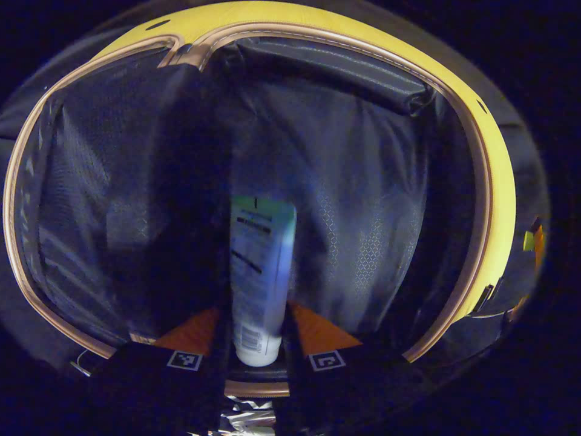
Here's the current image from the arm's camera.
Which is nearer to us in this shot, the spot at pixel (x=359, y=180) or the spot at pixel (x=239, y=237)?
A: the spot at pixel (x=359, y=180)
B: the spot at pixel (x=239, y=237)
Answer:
B
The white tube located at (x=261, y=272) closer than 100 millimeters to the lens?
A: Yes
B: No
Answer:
A
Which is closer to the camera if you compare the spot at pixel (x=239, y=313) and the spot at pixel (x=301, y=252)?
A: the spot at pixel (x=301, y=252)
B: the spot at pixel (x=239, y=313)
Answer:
B
